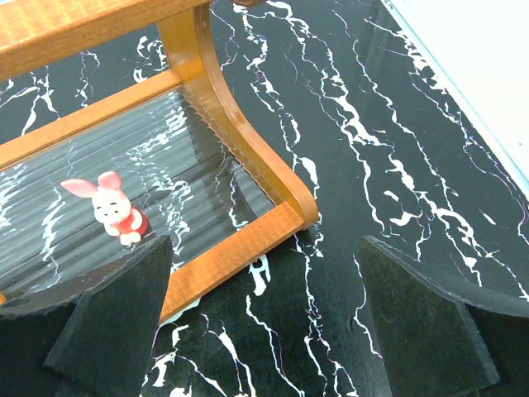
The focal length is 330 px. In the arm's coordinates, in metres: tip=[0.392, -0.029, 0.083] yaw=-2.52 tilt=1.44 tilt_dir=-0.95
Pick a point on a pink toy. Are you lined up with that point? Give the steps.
Pink toy: at (126, 222)
Going straight down, the gripper lands at: (268, 291)
Error right in the picture ~ -0.082 m
Error up in the picture ~ 0.028 m
Picture right, in the arm's axes = (cos(yaw), sin(yaw)) = (cos(-2.52), sin(-2.52)) = (-0.813, -0.582)
Picture up, in the arm's axes = (-sin(yaw), cos(yaw)) = (0.582, -0.813)
Move = error right * picture right + error up * picture up = -0.082 * (-0.813, -0.582) + 0.028 * (0.582, -0.813) = (0.083, 0.025) m
Goal = tip + move = (0.392, -0.029) + (0.083, 0.025) = (0.475, -0.004) m
Length of the move = sqrt(0.083**2 + 0.025**2) = 0.087 m
Lined up (within 0.02 m)? 0.087 >= 0.02, so no
